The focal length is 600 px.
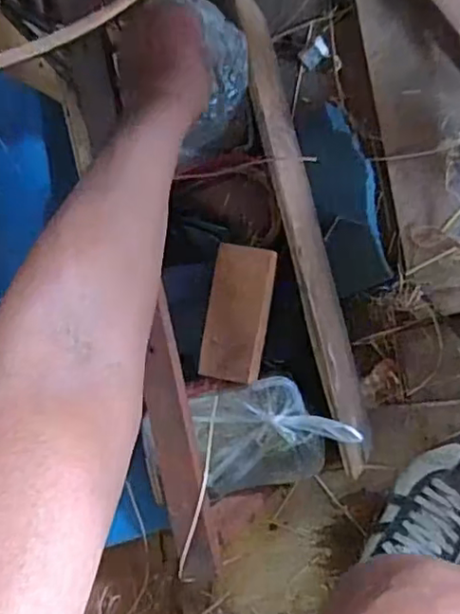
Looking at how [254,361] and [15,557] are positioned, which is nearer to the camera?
[15,557]

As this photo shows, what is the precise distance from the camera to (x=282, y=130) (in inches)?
24.98

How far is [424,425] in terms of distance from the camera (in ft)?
2.304

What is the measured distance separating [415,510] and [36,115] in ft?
1.997

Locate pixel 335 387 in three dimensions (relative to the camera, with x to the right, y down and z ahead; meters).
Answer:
(0.102, 0.078, 0.579)

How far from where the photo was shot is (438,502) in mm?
648

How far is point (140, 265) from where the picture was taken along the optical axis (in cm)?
34.0

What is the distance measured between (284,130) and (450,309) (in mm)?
277

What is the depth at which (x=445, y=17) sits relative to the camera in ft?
2.160

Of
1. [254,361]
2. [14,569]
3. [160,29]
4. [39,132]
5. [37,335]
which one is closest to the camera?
[14,569]

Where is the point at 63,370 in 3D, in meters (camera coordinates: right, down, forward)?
(-0.073, 0.028, 0.263)

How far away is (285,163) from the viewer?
622 millimetres

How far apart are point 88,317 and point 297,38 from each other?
0.581 meters

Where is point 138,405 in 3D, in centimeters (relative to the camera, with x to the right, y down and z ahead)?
(-4.6, 4.9, 30.1)

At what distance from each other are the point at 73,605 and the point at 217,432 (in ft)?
1.313

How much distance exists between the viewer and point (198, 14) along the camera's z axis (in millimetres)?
529

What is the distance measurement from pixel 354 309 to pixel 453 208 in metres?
0.160

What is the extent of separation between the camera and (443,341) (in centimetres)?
69.2

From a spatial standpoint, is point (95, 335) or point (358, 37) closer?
point (95, 335)

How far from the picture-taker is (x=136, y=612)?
0.717 meters

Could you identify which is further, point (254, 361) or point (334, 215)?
point (334, 215)

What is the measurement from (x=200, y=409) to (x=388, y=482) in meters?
0.269

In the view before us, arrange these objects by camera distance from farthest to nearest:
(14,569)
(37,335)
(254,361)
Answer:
(254,361), (37,335), (14,569)
